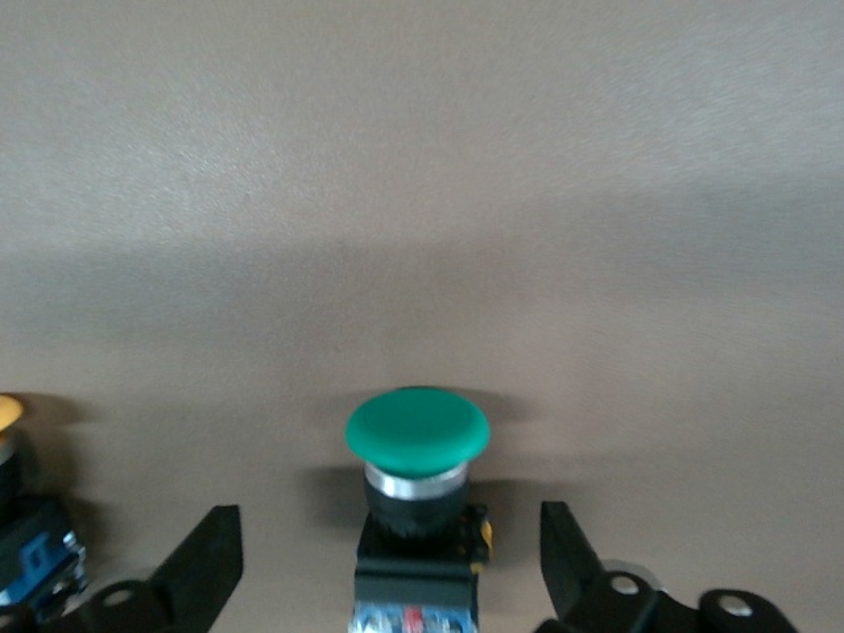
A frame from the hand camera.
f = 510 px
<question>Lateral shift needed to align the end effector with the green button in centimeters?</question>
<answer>right: 0.7</answer>
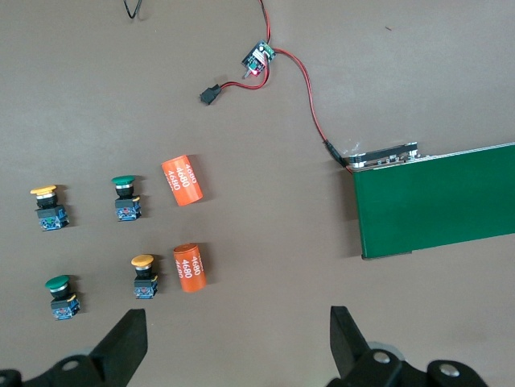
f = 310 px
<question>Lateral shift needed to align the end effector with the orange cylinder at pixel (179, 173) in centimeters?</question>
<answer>left: 12.6</answer>
